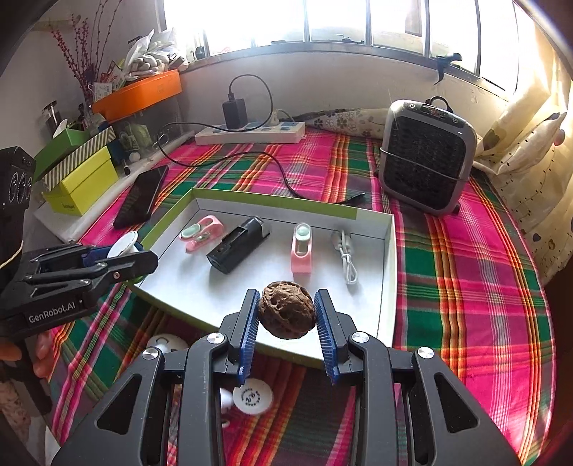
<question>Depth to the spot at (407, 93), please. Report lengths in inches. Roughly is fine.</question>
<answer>Roughly 14 in.</answer>
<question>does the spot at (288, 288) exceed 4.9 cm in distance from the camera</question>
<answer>Yep</answer>
